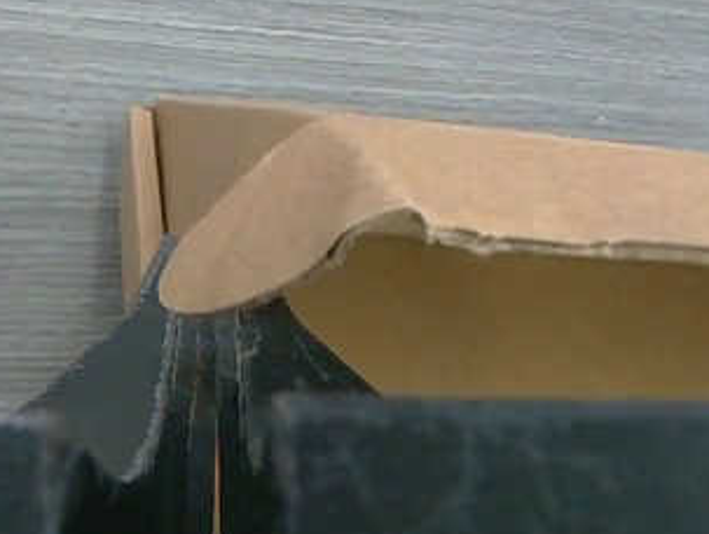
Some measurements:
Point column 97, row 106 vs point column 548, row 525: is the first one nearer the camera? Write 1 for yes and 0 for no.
0
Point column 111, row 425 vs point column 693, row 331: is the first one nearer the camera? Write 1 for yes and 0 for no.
1
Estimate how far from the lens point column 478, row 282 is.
I'd estimate 240 mm.
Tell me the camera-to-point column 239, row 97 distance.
The depth is 252 mm.
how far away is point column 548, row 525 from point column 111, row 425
My estimate is 52 mm.
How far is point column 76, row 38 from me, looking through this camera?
I'd say 236 mm.
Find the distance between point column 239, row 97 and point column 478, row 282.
Roughly 81 mm in a straight line.
